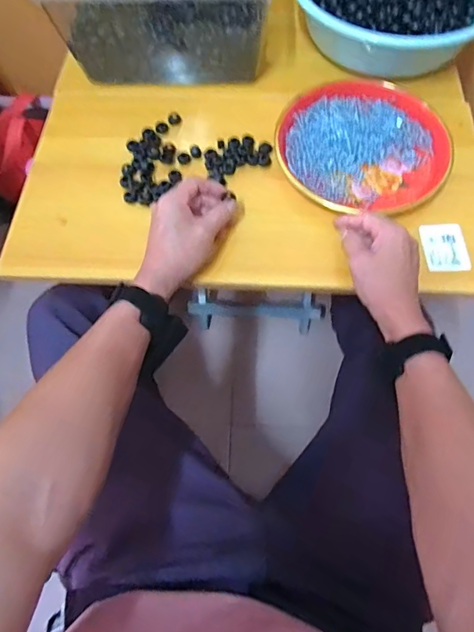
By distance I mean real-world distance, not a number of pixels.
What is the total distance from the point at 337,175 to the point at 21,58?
0.788m

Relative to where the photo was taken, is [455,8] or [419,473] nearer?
[419,473]

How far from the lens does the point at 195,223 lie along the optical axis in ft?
1.550

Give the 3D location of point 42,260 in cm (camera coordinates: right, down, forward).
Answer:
(-23.3, -6.9, 53.4)

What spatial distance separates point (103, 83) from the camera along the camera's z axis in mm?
617

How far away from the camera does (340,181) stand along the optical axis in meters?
0.543

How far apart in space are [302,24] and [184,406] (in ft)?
2.364

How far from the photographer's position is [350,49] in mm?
636

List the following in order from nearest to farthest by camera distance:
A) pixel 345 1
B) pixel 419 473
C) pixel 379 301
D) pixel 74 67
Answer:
pixel 419 473 < pixel 379 301 < pixel 345 1 < pixel 74 67

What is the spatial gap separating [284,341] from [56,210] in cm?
57.1

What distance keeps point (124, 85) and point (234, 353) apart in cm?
56.1

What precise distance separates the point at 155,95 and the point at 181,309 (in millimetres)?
443

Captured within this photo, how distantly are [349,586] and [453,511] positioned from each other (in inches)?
5.61

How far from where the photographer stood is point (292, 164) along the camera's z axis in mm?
550

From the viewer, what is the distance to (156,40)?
1.878ft

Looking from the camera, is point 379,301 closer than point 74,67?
Yes

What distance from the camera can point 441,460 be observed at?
0.349 meters

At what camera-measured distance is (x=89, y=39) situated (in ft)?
1.807

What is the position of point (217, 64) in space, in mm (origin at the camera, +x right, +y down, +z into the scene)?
(-26, -351, 585)

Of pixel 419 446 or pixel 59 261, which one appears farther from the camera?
pixel 59 261

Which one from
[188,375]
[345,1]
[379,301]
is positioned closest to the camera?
[379,301]

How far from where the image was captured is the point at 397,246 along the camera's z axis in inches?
17.52

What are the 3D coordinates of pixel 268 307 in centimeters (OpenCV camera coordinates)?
(7.0, -2.3, 96.7)
